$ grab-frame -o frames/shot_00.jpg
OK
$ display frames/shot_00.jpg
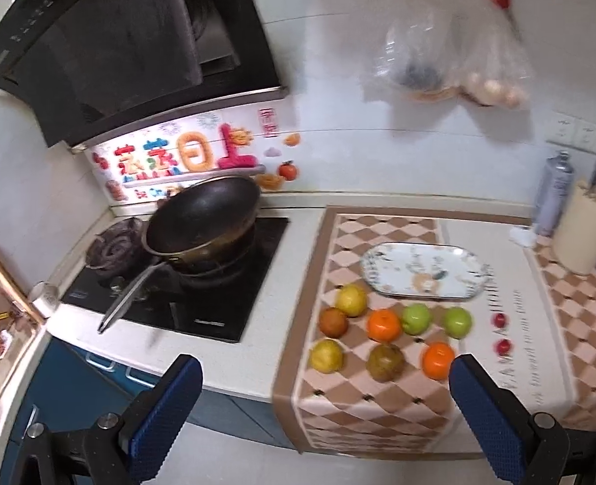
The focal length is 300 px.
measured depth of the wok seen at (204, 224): 0.790 metres
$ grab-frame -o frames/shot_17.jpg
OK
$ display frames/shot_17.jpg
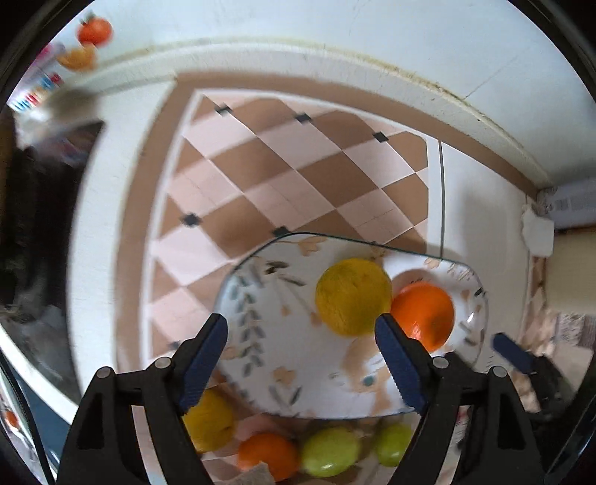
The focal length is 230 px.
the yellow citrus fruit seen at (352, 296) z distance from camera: 0.140 metres
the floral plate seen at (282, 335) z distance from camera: 0.184 metres
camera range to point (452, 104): 0.180 metres
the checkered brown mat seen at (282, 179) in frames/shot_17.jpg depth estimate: 0.196 metres
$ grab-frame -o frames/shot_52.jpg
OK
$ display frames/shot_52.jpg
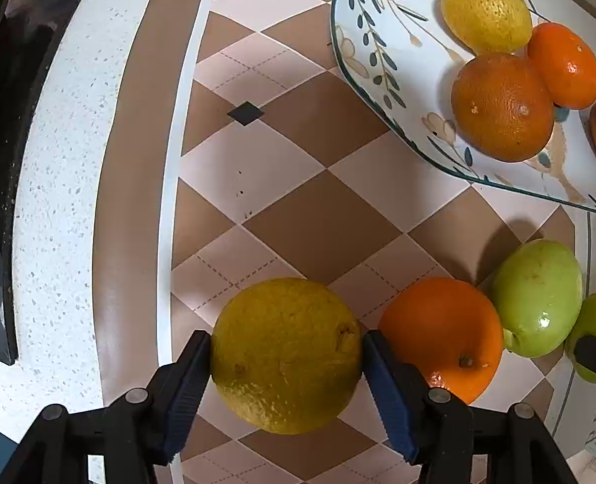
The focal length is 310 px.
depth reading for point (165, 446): 0.057 metres
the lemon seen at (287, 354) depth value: 0.088 metres
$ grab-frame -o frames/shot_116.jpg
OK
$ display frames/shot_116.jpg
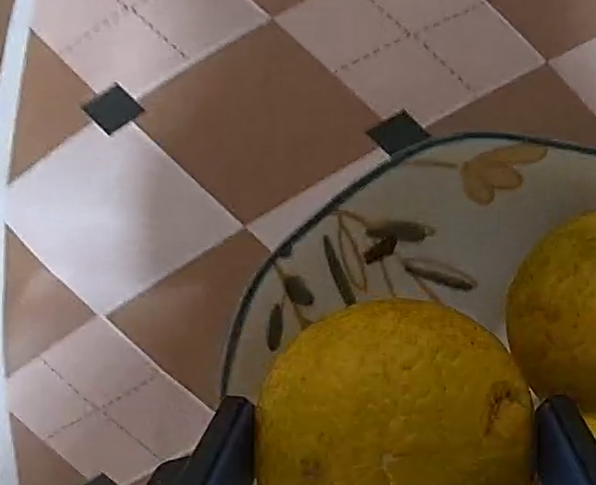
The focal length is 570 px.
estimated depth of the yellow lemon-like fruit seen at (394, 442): 0.087 metres
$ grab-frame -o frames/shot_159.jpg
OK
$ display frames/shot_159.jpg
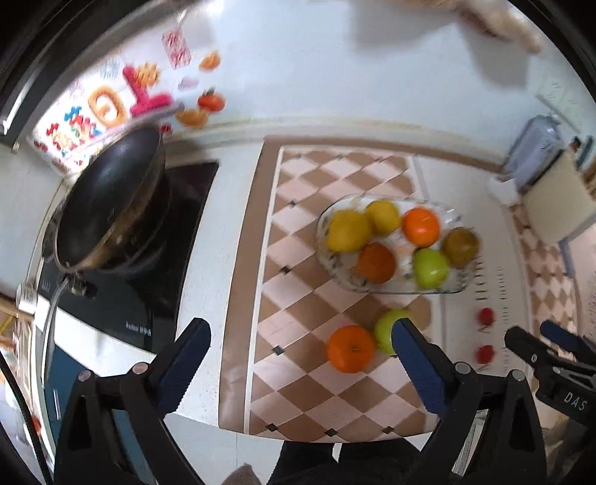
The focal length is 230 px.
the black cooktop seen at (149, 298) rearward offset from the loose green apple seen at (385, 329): 0.078 metres
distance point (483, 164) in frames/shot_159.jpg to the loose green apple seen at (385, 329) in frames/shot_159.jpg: 0.507 metres
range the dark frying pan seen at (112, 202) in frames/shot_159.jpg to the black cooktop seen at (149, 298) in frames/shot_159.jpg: 0.240 metres
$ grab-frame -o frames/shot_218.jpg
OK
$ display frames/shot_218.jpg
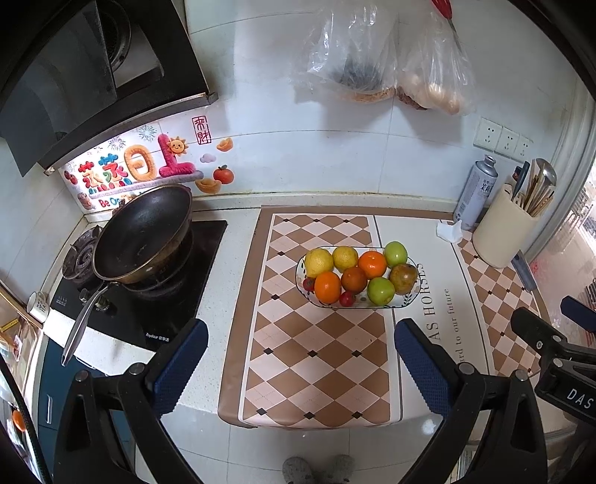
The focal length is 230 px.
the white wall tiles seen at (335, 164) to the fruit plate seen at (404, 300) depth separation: 0.129 metres
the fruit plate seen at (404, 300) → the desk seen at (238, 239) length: 0.438 metres
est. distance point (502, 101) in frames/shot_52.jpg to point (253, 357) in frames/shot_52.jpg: 0.139 metres
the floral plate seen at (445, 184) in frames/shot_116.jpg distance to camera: 0.136 metres
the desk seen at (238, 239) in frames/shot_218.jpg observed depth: 0.597 metres
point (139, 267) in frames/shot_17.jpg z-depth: 0.179 metres
